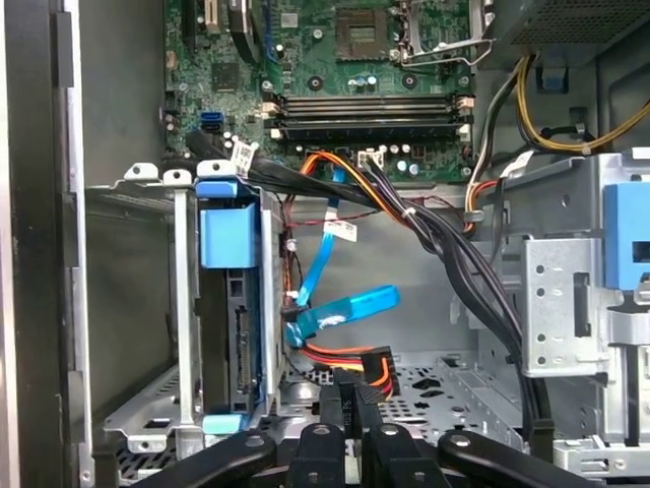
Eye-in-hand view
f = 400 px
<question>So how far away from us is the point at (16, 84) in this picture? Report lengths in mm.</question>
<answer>It's about 163 mm away.</answer>
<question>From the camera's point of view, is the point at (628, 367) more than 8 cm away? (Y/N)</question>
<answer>Y</answer>
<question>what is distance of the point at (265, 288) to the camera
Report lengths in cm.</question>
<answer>Around 19.1 cm.</answer>
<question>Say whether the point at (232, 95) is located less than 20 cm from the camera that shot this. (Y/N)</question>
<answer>N</answer>
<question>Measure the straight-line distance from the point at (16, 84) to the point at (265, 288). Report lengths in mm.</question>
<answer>I get 133 mm.</answer>
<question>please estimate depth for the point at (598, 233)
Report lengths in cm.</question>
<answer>Maybe 17.7 cm.</answer>
